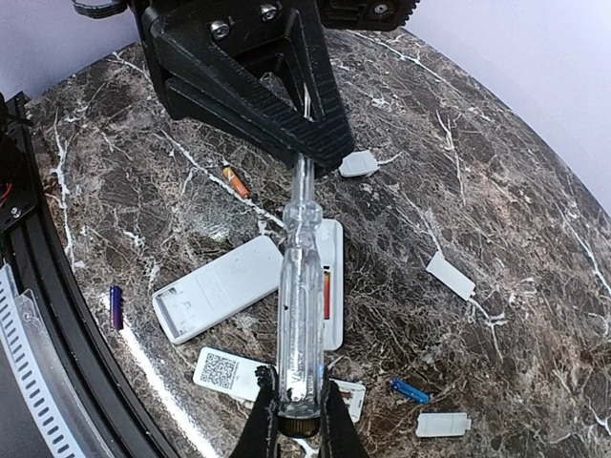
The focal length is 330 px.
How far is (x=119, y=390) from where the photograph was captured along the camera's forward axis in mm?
256

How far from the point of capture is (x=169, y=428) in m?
0.245

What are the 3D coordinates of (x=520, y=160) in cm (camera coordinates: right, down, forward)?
(35.6, -10.9, 42.7)

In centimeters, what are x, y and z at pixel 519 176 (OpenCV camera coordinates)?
(33.9, -8.1, 41.2)

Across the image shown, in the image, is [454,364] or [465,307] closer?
[454,364]

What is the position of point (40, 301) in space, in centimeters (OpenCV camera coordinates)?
(-28.3, 8.0, 28.0)

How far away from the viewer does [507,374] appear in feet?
0.939

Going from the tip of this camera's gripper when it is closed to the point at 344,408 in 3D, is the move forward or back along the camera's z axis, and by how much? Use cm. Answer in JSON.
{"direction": "back", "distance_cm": 2.0}

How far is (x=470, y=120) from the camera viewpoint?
1.481 feet

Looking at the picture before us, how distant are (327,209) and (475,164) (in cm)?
23.6

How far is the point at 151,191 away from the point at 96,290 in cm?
12.8

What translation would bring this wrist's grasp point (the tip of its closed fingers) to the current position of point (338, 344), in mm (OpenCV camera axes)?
(37, 52, 187)

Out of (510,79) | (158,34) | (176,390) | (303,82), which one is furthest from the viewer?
(510,79)

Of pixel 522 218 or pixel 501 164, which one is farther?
pixel 501 164

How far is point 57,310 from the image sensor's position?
0.279 meters

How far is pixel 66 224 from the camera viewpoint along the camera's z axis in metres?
0.323

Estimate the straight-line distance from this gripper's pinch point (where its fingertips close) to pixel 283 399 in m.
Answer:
0.015

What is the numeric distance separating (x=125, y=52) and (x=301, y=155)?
554mm

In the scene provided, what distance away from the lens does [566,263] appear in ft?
1.158

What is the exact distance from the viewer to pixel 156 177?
1.177 ft

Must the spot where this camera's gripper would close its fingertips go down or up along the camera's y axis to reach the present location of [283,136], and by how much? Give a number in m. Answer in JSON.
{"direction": "up", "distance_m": 0.083}

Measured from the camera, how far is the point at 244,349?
286 mm

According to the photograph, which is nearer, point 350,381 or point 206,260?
point 350,381

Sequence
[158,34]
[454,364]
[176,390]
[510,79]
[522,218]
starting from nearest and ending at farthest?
[158,34] → [176,390] → [454,364] → [522,218] → [510,79]

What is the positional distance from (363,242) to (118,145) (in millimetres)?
330

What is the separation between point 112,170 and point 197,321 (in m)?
0.226

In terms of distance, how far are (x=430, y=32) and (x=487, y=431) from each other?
68.8 centimetres
